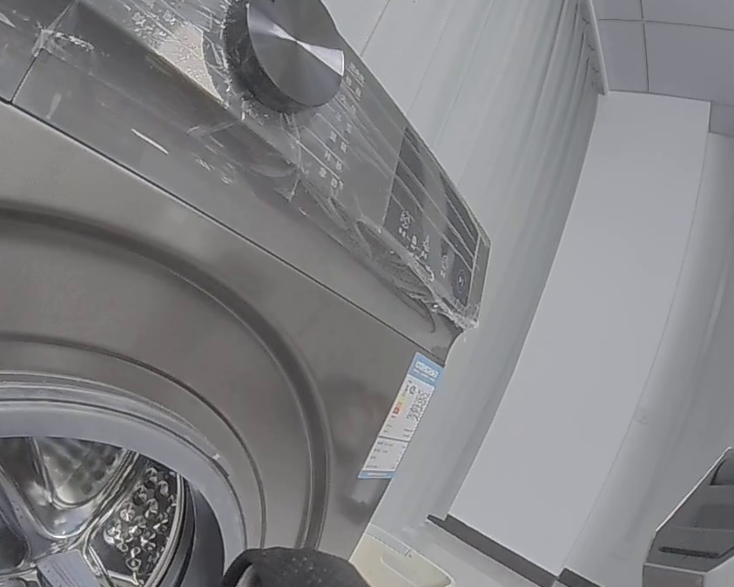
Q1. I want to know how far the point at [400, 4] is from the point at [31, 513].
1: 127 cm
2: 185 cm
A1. 1

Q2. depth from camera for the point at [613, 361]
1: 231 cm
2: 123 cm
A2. 1

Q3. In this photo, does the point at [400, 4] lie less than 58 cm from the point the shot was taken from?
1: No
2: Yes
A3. 1

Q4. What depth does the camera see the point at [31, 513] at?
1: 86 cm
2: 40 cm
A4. 2

